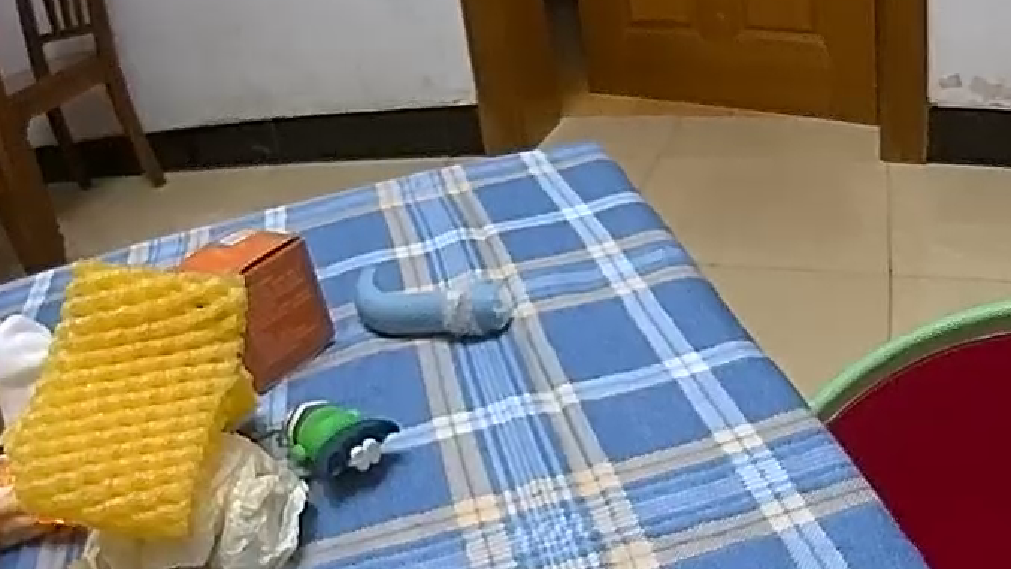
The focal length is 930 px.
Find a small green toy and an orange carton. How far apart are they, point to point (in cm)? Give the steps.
Small green toy: at (335, 441), depth ≈ 29.3 cm
Orange carton: at (284, 299), depth ≈ 35.6 cm
Gap in the image plane ≈ 6.2 cm
Depth gap = 35.6 − 29.3 = 6.3 cm
Straight-line distance = √(gap in the image plane² + depth gap²) = √(6.2² + 6.3²) = 8.8 cm
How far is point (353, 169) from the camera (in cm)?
215.9
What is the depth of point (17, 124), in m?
1.611
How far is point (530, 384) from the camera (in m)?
0.334
